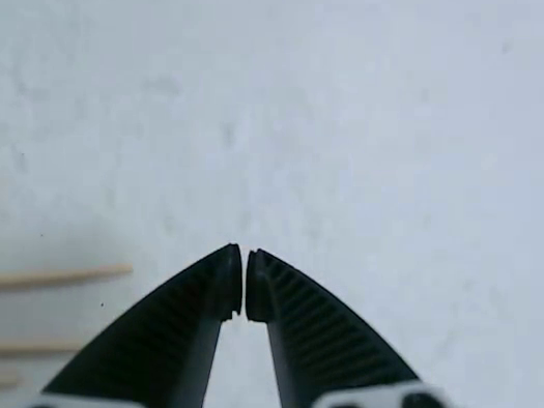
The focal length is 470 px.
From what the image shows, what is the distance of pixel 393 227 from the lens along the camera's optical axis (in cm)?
24.7

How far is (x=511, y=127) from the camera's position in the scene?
0.280 metres

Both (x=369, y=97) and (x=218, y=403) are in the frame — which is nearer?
(x=218, y=403)

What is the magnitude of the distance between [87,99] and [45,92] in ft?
0.071

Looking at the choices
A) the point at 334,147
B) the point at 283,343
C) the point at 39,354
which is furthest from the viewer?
the point at 334,147

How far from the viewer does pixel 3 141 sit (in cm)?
23.4

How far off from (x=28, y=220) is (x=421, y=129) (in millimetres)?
213

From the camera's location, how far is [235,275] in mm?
132

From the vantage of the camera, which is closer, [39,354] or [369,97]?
[39,354]

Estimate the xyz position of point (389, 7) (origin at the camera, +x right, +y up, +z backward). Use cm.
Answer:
(7.4, 12.5, -29.8)

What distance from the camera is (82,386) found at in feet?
0.273

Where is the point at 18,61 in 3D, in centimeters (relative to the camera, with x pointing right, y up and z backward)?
(-13.5, 7.6, -25.0)

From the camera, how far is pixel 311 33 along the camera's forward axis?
0.283 metres

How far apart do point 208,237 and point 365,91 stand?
127mm

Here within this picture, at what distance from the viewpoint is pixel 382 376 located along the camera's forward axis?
0.289 feet

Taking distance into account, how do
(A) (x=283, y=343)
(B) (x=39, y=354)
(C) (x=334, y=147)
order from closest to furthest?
(A) (x=283, y=343), (B) (x=39, y=354), (C) (x=334, y=147)

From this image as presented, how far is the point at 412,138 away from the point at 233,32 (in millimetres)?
121

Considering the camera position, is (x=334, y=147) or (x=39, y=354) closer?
(x=39, y=354)

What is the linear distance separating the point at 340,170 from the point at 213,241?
7.9 cm

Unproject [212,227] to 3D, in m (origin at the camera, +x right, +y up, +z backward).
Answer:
(-0.030, -0.012, -0.234)

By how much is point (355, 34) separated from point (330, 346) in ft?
0.773

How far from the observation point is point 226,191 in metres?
0.241

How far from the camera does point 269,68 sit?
270 millimetres
